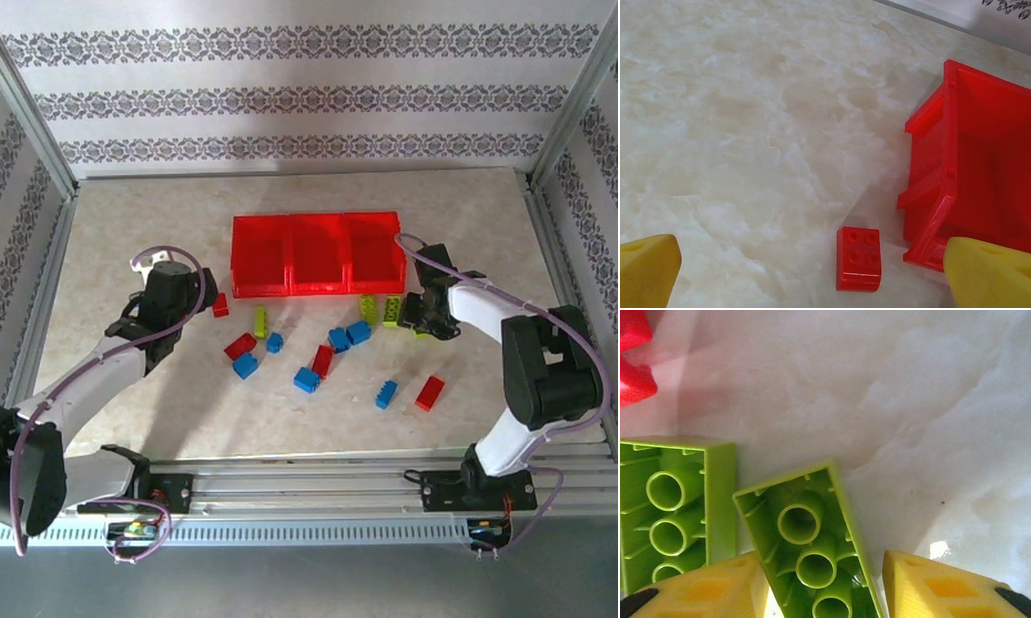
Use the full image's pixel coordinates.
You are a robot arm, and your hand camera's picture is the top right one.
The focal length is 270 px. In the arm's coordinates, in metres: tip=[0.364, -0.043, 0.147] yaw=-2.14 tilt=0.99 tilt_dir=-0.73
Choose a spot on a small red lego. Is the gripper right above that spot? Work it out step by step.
Small red lego: pixel (858, 259)
Going straight down, the gripper lands at: (771, 278)
Gap right in the picture ~ 0.063 m
Gap up in the picture ~ 0.013 m
Picture right, in the arm's axes = (cos(yaw), sin(yaw)) = (cos(-2.14), sin(-2.14)) = (-0.539, -0.842)
Picture up, in the arm's axes = (-sin(yaw), cos(yaw)) = (0.842, -0.539)
Move = gap right * picture right + gap up * picture up = 0.063 * (-0.539, -0.842) + 0.013 * (0.842, -0.539) = (-0.023, -0.060) m
Goal = tip + move = (0.364, -0.043) + (-0.023, -0.060) = (0.341, -0.103) m
Length of the move = sqrt((-0.023)**2 + (-0.060)**2) = 0.064 m
Lined up (within 0.02 m)? 0.064 >= 0.02, so no
